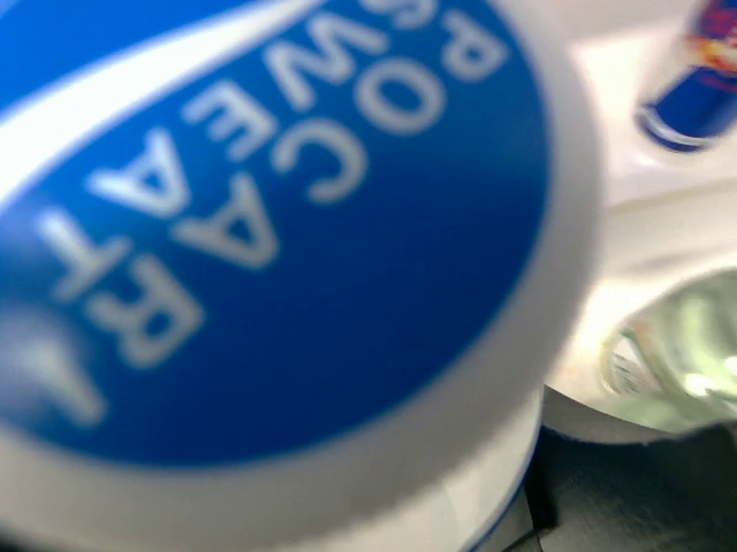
I need to know: is the point at (633, 45) nearer the camera than the point at (646, 347) is? True or false? False
Range to the point at (614, 247)? I'd say 31.5 cm.
What distance is the point at (663, 228) from the camera at? About 31.5 cm from the camera.
Say the depth of the point at (606, 17). It's about 29.9 cm away.
What distance separates the point at (590, 366) from the camera? It's roughly 29.3 cm from the lens.
What's the distance between the point at (633, 45) and the point at (627, 98)? Somewhere around 4.3 cm.
Tell me the distance from the viewpoint to the point at (627, 98). Roughly 27.7 cm from the viewpoint.
